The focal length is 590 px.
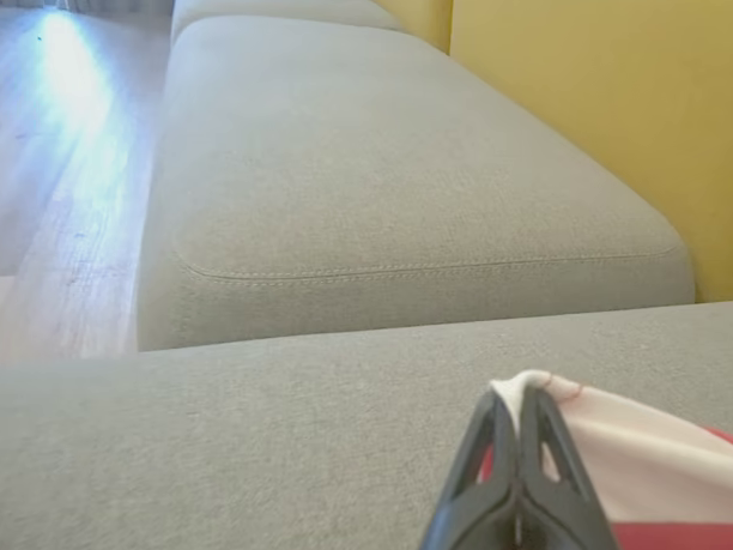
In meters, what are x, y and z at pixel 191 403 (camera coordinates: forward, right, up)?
(0.316, -0.086, -0.065)

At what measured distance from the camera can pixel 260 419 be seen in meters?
0.301

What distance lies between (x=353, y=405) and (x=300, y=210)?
0.960ft

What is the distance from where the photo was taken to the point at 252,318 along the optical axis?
0.507m

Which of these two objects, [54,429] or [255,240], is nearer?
[54,429]

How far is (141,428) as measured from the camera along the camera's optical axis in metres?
0.300

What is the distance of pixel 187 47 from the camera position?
1190 mm

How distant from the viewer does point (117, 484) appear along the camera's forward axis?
26.5 centimetres

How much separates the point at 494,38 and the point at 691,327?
3.264 feet

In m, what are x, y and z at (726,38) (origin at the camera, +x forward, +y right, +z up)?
(0.615, 0.396, 0.270)

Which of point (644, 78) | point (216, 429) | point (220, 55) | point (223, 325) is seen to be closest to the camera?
point (216, 429)

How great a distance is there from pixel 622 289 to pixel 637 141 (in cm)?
29.0

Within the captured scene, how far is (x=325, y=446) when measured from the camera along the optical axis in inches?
11.07

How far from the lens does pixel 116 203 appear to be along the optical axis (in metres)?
1.430

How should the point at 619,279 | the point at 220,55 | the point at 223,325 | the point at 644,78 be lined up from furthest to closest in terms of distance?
the point at 220,55 → the point at 644,78 → the point at 619,279 → the point at 223,325

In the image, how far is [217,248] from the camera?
0.534 m

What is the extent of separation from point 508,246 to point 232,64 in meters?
0.626

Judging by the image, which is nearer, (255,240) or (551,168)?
(255,240)

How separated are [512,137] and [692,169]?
0.787ft

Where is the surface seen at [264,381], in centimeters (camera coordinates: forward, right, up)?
(33.4, -5.4, -5.8)

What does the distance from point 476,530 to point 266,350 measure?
305 millimetres

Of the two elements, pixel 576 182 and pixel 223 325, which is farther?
pixel 576 182

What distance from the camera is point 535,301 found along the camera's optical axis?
55.3 centimetres
